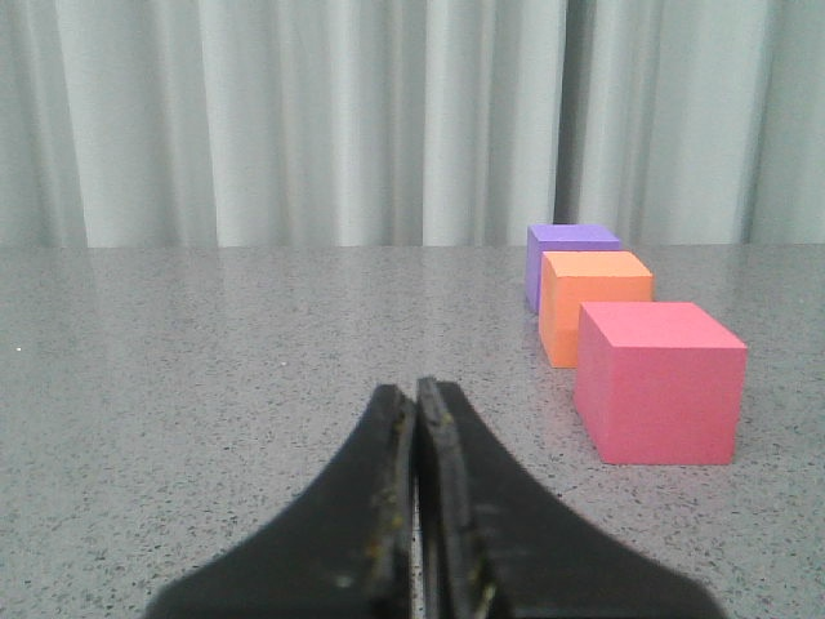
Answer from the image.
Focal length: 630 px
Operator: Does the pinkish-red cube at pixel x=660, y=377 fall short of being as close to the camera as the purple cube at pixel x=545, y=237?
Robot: No
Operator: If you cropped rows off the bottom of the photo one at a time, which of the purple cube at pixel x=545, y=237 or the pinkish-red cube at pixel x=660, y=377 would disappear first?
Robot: The pinkish-red cube
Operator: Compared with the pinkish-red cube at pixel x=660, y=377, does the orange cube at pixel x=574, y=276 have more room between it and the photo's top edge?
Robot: No
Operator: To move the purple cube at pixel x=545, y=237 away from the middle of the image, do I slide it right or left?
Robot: Right
